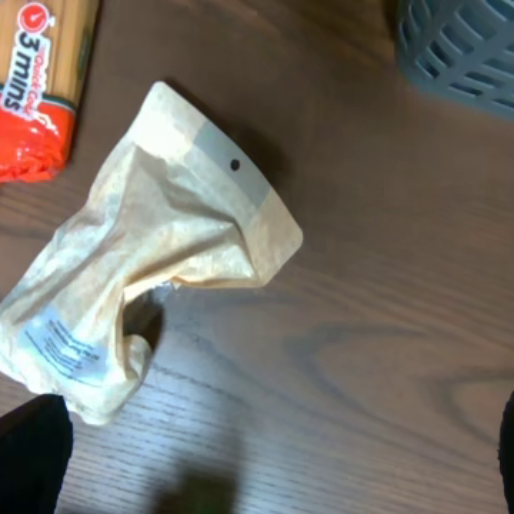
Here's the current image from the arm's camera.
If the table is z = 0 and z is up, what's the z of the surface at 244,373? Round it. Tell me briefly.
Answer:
Its height is 0.00 meters.
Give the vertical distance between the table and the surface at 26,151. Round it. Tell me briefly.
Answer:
It's 0.04 meters up.
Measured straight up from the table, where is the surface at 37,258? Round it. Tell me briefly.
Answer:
Its height is 0.00 meters.
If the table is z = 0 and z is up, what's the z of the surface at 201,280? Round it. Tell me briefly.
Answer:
It's 0.05 meters up.
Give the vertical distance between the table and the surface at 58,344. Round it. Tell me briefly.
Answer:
It's 0.05 meters up.
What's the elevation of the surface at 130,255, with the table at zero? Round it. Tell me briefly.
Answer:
Its height is 0.05 meters.
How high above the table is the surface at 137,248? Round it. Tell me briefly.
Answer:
It's 0.04 meters up.
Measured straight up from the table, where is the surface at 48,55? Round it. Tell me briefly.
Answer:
Its height is 0.03 meters.
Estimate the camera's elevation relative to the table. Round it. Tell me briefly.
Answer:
It's 0.34 meters up.
